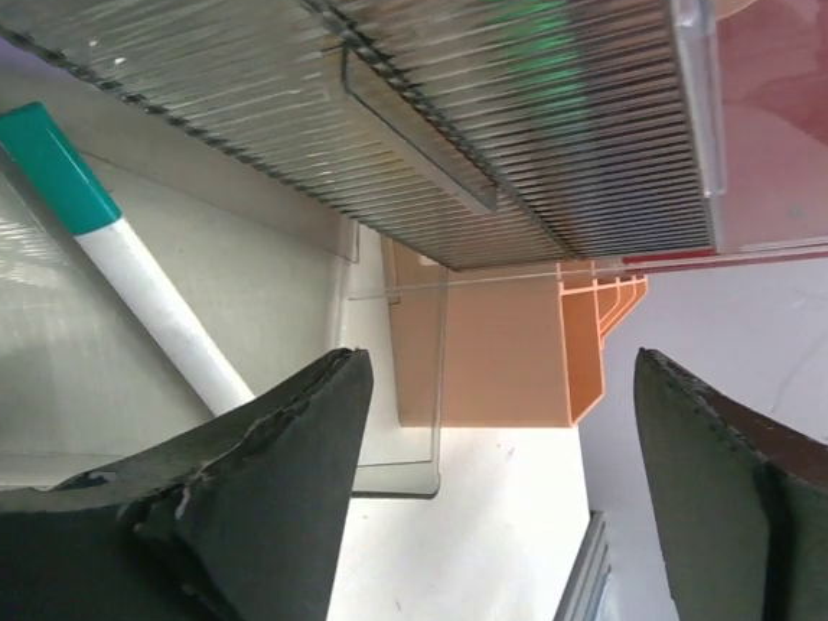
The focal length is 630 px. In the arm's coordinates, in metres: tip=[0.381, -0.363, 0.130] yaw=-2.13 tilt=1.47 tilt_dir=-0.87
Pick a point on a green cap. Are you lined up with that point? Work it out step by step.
Green cap: pixel (56, 168)
Spot straight below the gripper: (146, 388)
Gap right in the picture: about -0.053 m
Gap up in the picture: about 0.039 m
Picture right, in the arm's axes = (cos(yaw), sin(yaw)) = (cos(-2.13), sin(-2.13)) = (-0.531, -0.848)
Picture up, in the arm's axes = (-sin(yaw), cos(yaw)) = (0.848, -0.531)
Move = gap right * picture right + gap up * picture up = -0.053 * (-0.531, -0.848) + 0.039 * (0.848, -0.531) = (0.061, 0.024) m
New position = tip + move = (0.381, -0.363) + (0.061, 0.024) = (0.442, -0.339) m
Distance to move = sqrt(0.061^2 + 0.024^2) = 0.066 m
Lined up (within 0.02 m)? 0.066 >= 0.02, so no
